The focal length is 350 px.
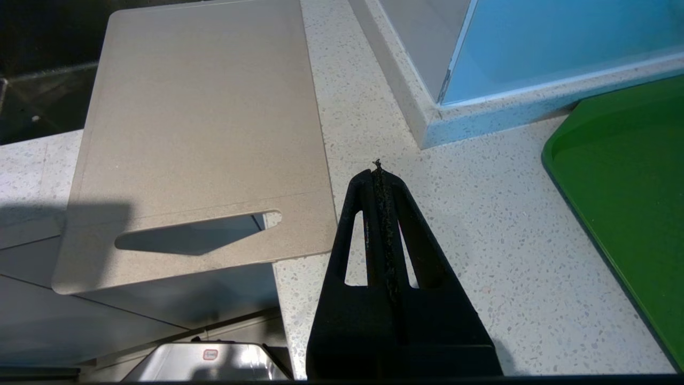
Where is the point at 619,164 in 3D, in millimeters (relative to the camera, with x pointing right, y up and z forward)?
(290, 32, 362)

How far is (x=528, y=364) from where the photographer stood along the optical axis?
256 mm

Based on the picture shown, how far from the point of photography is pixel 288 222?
0.311m

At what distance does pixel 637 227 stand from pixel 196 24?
21.43 inches

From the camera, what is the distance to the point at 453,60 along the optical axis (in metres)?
0.285

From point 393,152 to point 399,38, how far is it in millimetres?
128

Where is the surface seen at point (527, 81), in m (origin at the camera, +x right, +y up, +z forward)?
(0.179, 0.111, 0.336)

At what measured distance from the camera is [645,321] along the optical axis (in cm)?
27.6

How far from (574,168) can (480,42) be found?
184 millimetres

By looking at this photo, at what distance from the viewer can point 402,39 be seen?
0.365 meters

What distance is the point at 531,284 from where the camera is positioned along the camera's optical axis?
11.30 inches

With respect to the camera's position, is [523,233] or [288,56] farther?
[288,56]

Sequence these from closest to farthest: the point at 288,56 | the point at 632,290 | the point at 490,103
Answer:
the point at 632,290 < the point at 490,103 < the point at 288,56

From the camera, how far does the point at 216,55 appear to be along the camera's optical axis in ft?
1.362

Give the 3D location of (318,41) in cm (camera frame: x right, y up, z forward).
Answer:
(-3.2, 19.1, 43.1)

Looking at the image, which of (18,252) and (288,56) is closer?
(18,252)

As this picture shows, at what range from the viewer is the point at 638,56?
35.3 cm

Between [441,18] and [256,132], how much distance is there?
20.3cm

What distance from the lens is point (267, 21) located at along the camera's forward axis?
44.6 centimetres

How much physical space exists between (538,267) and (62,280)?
0.399 meters

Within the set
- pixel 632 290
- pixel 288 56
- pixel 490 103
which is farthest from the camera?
pixel 288 56

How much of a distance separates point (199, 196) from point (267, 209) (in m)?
0.067
